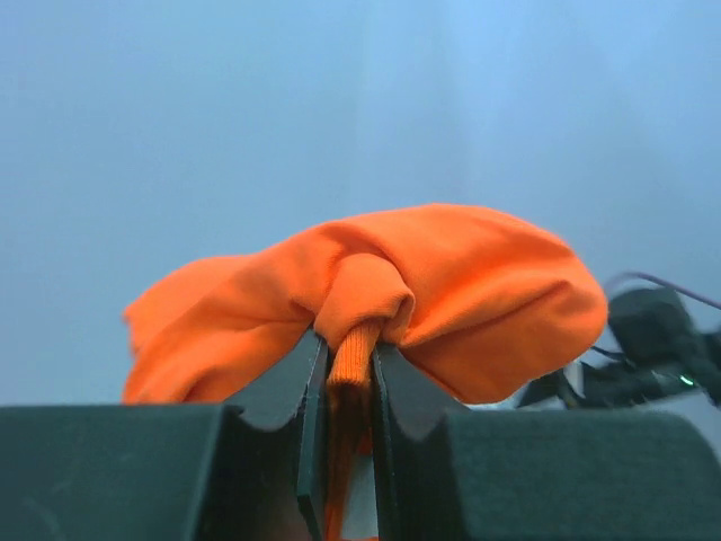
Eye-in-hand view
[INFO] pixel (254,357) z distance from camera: 12.9 cm
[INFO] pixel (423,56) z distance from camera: 73.4 cm
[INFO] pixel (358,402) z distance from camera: 10.5 cm
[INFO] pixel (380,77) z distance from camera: 75.8 cm
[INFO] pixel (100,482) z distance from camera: 3.0 cm
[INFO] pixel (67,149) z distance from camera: 43.2 cm
